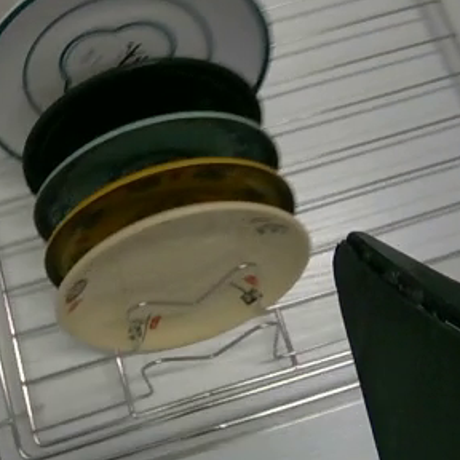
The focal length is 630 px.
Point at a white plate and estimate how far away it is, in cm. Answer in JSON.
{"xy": [208, 264], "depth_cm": 34.3}
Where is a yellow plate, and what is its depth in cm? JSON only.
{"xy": [154, 190], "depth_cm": 31.0}
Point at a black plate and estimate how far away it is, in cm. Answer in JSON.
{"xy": [118, 96], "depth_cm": 33.2}
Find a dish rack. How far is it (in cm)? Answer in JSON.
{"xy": [420, 126], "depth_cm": 46.0}
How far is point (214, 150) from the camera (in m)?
0.337
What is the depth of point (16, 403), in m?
0.413
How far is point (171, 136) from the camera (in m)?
0.321
